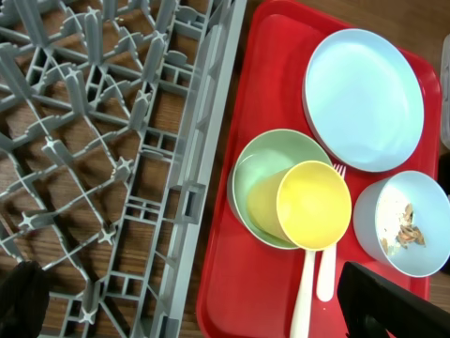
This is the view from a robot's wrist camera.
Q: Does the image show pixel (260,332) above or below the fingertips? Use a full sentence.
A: In the image, pixel (260,332) is below the fingertips.
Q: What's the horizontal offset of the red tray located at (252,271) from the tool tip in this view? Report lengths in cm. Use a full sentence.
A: The side offset from the fingertips to the red tray located at (252,271) works out to 6.5 centimeters to the right.
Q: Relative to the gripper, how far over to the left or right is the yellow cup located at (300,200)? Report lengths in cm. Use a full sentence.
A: Lining my fingers up with the yellow cup located at (300,200) takes a sideways move of 11.3 centimeters to the right.
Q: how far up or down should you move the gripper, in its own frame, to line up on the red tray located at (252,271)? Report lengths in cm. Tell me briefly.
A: The gripper should go 17.4 centimeters down.
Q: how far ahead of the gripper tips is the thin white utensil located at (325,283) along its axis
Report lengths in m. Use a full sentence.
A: To be level with the thin white utensil located at (325,283), the gripper must still advance 0.184 meters.
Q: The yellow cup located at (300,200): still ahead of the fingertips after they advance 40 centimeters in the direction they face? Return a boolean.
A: false
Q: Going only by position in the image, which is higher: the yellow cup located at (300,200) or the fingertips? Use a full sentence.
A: In the image, the yellow cup located at (300,200) appears higher than the fingertips.
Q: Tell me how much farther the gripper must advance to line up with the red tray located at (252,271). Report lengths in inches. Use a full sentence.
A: The red tray located at (252,271) lies ahead of the gripper tips, along the gripper axis, by 7.0 inches.
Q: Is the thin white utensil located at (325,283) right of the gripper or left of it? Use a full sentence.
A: To bring the tool in line with the thin white utensil located at (325,283), nudge it right.
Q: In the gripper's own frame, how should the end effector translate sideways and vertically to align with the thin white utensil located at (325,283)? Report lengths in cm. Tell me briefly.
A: It's 15.1 centimeters to the right and 19.6 centimeters down.
